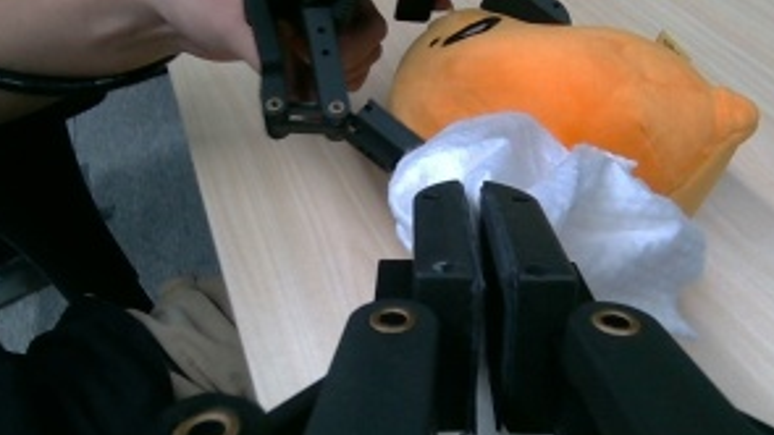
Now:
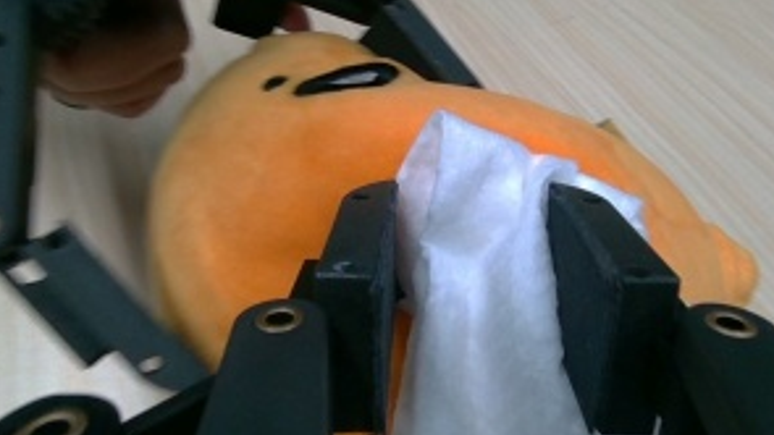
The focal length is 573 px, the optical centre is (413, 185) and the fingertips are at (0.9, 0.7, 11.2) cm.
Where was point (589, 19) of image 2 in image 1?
out of view
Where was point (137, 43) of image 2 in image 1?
[361, 38]
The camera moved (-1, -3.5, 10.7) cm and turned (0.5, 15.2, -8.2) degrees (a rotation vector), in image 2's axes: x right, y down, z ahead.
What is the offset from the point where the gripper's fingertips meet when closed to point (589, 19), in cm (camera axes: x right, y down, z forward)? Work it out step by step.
In image 1: out of view, so can't triangulate
Estimated depth ≈ 31.4 cm
Right of the camera = (x - centre x) × depth / focal length = (589 - 413) × 31.4 / 573 = 9.6 cm
Down from the camera = (y - centre y) × depth / focal length = (19 - 185) × 31.4 / 573 = -9.1 cm
Offset = (right, down, depth) - fingertips = (9.6, -9.1, 31.4) - (0.9, 0.7, 11.2) = (8.7, -9.8, 20.2) cm
If I closed now, would that point be between the fingertips? no
